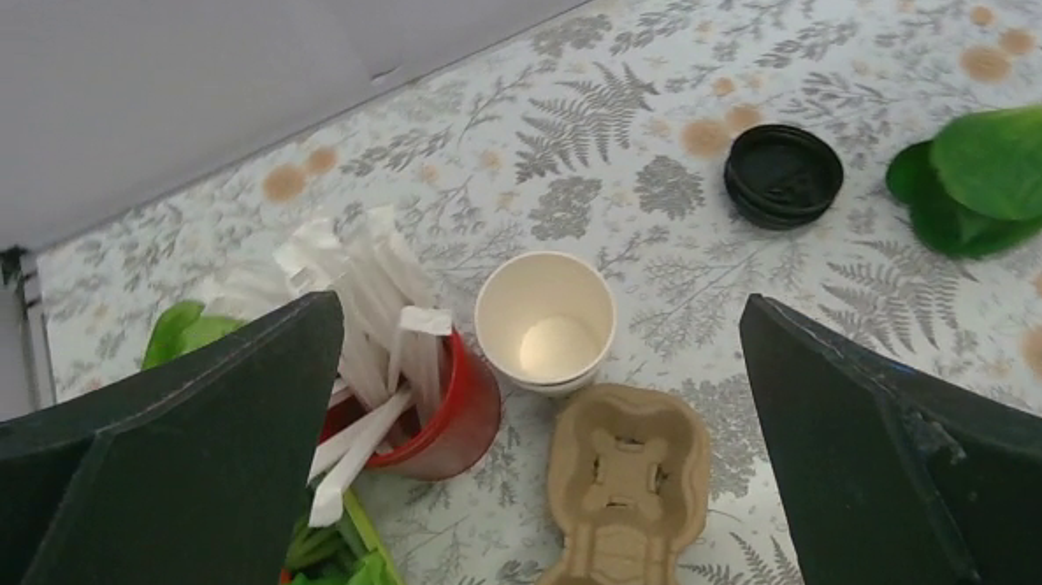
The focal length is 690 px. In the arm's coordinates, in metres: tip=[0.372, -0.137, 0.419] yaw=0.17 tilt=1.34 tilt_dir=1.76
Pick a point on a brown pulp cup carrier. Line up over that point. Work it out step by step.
Brown pulp cup carrier: pixel (629, 448)
Where the gripper would land: (585, 486)
Gap right in the picture ≈ 0.032 m
Gap up in the picture ≈ 0.026 m
Picture right, in the arm's axes = (cos(yaw), sin(yaw)) = (cos(0.17), sin(0.17)) = (0.986, 0.169)
Picture up, in the arm's axes = (-sin(yaw), cos(yaw)) = (-0.169, 0.986)
Move = gap right · picture right + gap up · picture up = 0.032 · (0.986, 0.169) + 0.026 · (-0.169, 0.986) = (0.027, 0.031) m
New position = tip + move = (0.372, -0.137) + (0.027, 0.031) = (0.399, -0.106) m
Distance to move = √(0.027² + 0.031²) = 0.041 m
Already lined up (within 0.02 m)? 0.041 ≥ 0.02, so no
